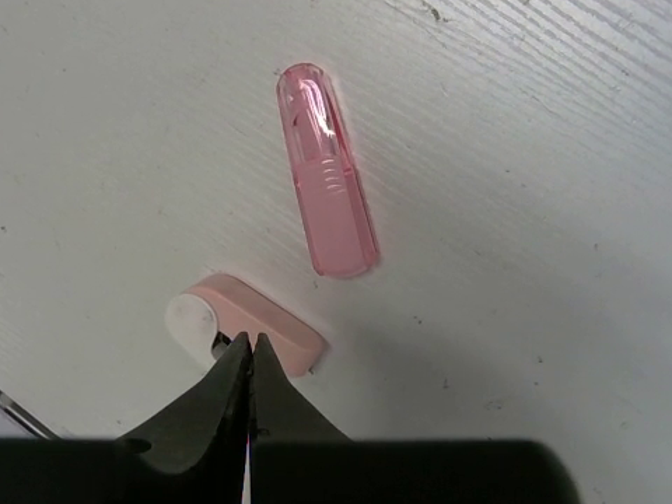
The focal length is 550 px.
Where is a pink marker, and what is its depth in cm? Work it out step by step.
Position in the image: (340, 240)
Endpoints: (297, 64), (350, 276)
Size in the image = √((350 − 297)² + (276 − 64)²) = 219 px
Physical size ≈ 8.6 cm
Distance = focal length × physical size ÷ size in the image = 550 × 8.6 ÷ 219 = 21.6 cm
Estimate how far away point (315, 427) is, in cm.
8.8
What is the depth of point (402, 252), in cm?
22.5
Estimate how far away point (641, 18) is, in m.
0.176
